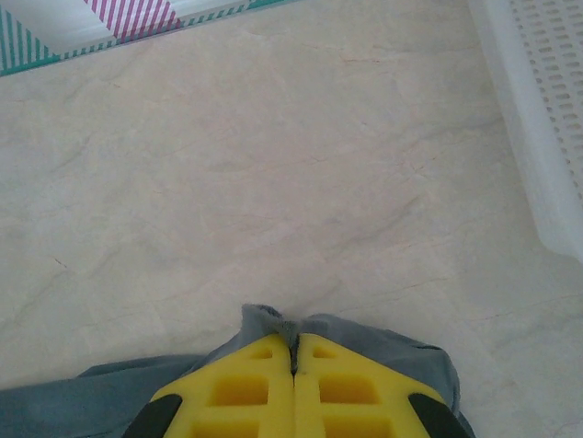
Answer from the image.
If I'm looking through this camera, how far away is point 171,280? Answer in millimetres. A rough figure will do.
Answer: 325 millimeters.
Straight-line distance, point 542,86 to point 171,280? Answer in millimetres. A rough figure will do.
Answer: 362 millimeters.
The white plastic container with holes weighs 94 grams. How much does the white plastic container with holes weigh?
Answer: It weighs 94 grams.
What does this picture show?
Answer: A yellow gripper holds a piece of grey-blue fabric over a pale marbled surface, with part of a white perforated basket and a striped item at the edges.
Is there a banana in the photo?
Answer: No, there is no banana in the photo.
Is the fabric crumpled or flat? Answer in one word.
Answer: Crumpled
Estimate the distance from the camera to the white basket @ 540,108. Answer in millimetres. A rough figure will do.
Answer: 195 millimeters.
